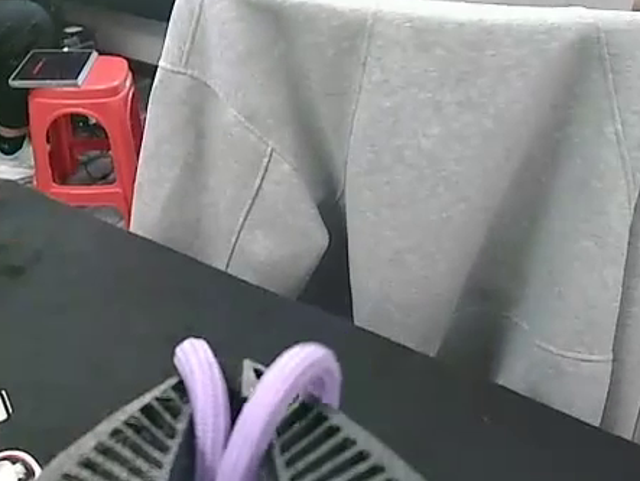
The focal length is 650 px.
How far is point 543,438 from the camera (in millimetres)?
486

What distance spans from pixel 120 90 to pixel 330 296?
129.8 centimetres

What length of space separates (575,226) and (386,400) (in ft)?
0.926

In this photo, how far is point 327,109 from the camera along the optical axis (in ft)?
2.205

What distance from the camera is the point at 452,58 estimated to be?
60.3 cm

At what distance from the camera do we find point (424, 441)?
47.7 centimetres

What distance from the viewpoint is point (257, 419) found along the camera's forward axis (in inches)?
4.40

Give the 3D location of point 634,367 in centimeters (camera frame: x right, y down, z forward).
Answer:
(32.2, 13.1, 69.6)

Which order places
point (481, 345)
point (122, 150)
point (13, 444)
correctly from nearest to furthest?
1. point (13, 444)
2. point (481, 345)
3. point (122, 150)

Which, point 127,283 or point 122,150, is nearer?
point 127,283

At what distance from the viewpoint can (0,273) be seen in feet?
1.999

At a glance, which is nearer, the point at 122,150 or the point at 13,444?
the point at 13,444

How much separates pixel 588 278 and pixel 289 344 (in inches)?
12.18

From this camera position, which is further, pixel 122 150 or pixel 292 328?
pixel 122 150

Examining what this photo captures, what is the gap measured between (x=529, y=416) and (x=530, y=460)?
40 millimetres

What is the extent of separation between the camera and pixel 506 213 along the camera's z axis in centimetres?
67.8

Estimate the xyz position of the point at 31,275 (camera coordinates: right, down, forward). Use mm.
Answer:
(-279, 33, 610)

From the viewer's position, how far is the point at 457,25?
594 millimetres

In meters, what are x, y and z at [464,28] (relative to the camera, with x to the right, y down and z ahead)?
(0.126, -0.187, 0.593)

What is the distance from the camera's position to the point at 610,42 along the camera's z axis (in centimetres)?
59.1

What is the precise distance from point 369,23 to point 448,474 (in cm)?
39.6

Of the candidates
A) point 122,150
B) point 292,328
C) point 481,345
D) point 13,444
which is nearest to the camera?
point 13,444

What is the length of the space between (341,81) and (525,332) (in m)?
0.336
